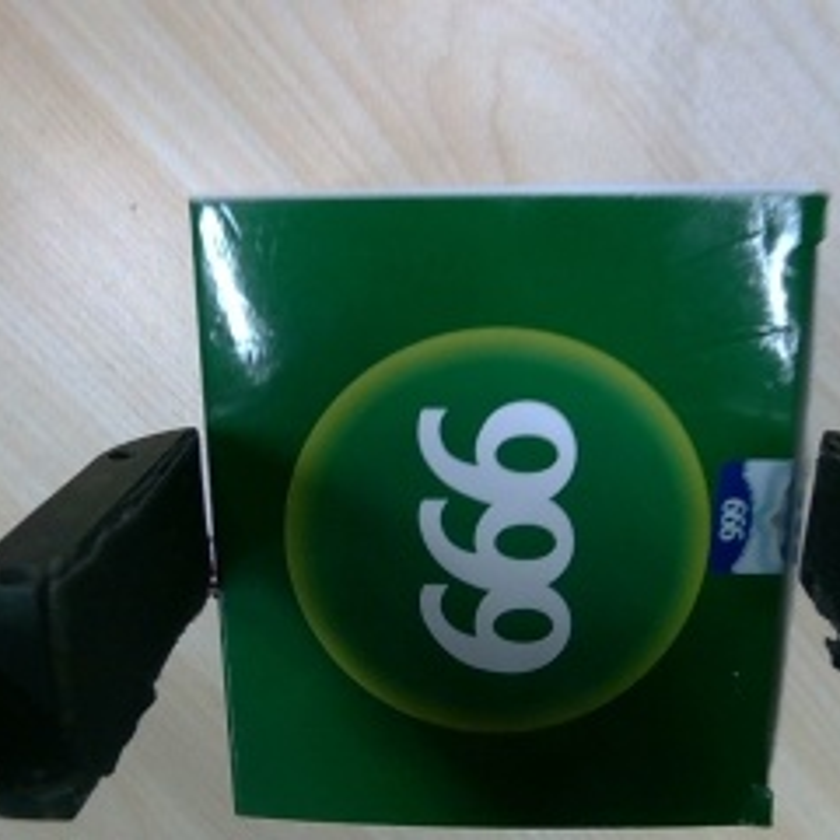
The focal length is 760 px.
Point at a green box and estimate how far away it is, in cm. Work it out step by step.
Position in the image: (505, 365)
Edges: (215, 509), (792, 509)
Span in pixels = 792 - 215 = 577 px
Real span ~ 6.3 cm
Distance = focal length * real span / span in pixels = 760 * 6.3 / 577 = 8.3 cm
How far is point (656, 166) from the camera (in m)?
0.16
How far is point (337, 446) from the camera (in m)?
0.08
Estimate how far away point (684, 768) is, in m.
0.09
